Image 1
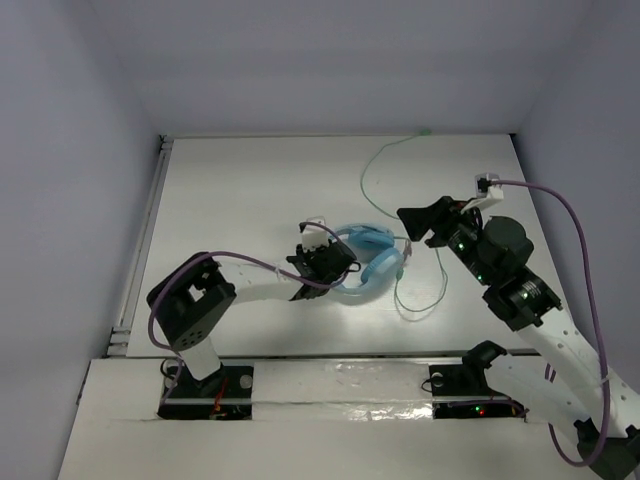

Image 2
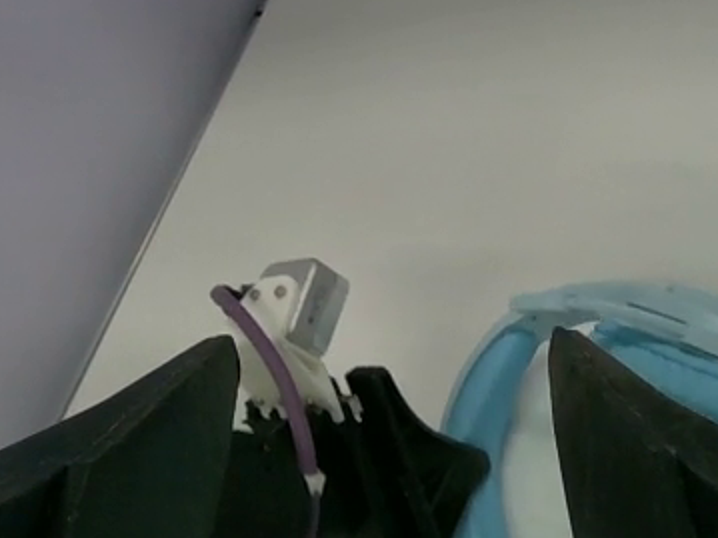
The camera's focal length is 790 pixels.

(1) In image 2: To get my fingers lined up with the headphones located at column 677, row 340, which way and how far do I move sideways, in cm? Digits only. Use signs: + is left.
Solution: -12.1
